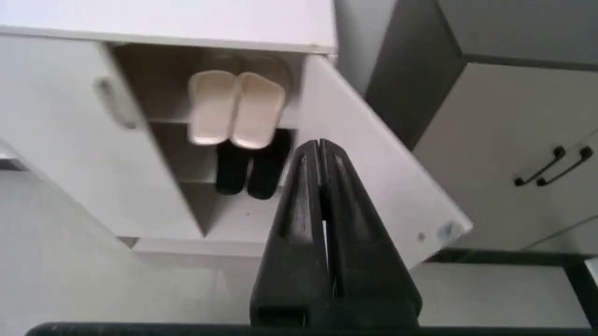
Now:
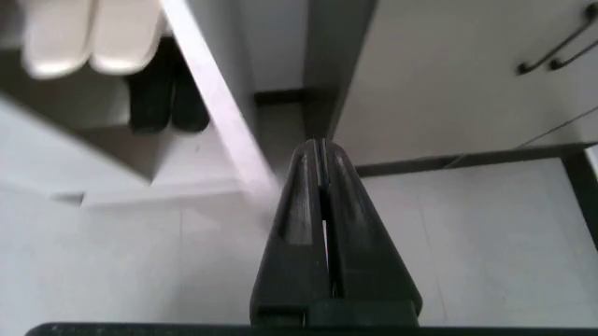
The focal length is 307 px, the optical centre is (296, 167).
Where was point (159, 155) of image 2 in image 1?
[213, 214]
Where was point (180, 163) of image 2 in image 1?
[230, 224]
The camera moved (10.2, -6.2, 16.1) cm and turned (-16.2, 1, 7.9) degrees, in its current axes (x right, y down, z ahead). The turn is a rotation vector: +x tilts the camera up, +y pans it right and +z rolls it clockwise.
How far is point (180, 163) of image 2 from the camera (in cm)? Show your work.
In image 1: (230, 224)
Lens distortion: small
With the camera's turn undone = (230, 224) rotated by (16.2, -1, -7.9) degrees = (228, 146)
Disparity in x = 228 - 180 = 48 px
Pixels from centre = 228 - 296 = -68 px
Depth = (focal length × move right - pixels from centre × move ahead) / disparity = (307 × 10.2 - (-68) × 16.1) / 48 = (3131.4 - (-1094.8)) / 48 = 4226.2 / 48 = 88.0 cm
